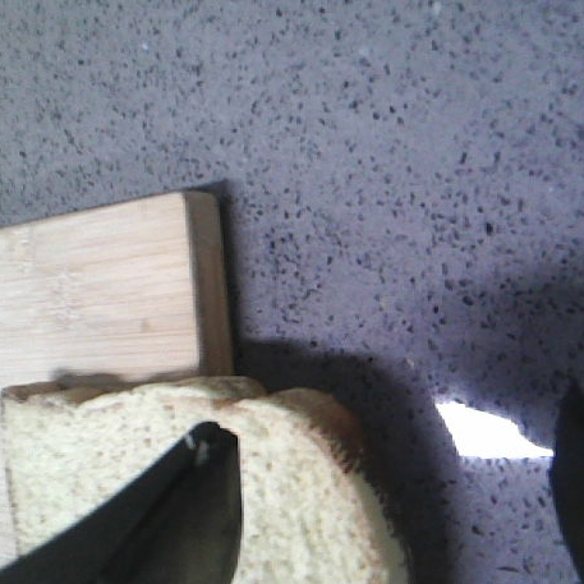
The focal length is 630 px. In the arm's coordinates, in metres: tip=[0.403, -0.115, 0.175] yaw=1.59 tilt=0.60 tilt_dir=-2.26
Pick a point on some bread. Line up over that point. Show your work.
Bread: at (322, 548)
Going straight down, the gripper lands at: (502, 406)
Error right in the image ≈ -0.039 m
Error up in the image ≈ -0.034 m
Image right, in the arm's axes = (cos(yaw), sin(yaw)) = (cos(1.59), sin(1.59)) = (-0.019, 1.000)
Image up, in the arm's axes = (-sin(yaw), cos(yaw)) = (-1.000, -0.019)
Move = error right × image right + error up × image up = -0.039 × (-0.019, 1.000) + (-0.034) × (-1.000, -0.019) = (0.035, -0.038) m
Goal = tip + move = (0.403, -0.115) + (0.035, -0.038) = (0.438, -0.153) m
Distance to move = √(0.035² + (-0.038)²) = 0.052 m
Lined up to begin with (within 0.02 m)? 0.052 ≥ 0.02, so no
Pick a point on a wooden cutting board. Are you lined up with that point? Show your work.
Wooden cutting board: at (106, 293)
Going straight down, the gripper lands at: (502, 406)
Error right in the image ≈ -0.133 m
Error up in the image ≈ 0.035 m
Image right, in the arm's axes = (cos(yaw), sin(yaw)) = (cos(1.59), sin(1.59)) = (-0.019, 1.000)
Image up, in the arm's axes = (-sin(yaw), cos(yaw)) = (-1.000, -0.019)
Move = error right × image right + error up × image up = -0.133 × (-0.019, 1.000) + 0.035 × (-1.000, -0.019) = (-0.032, -0.134) m
Goal = tip + move = (0.403, -0.115) + (-0.032, -0.134) = (0.371, -0.249) m
Distance to move = √((-0.032)² + (-0.134)²) = 0.138 m
Lined up (within 0.02 m)? 0.138 ≥ 0.02, so no
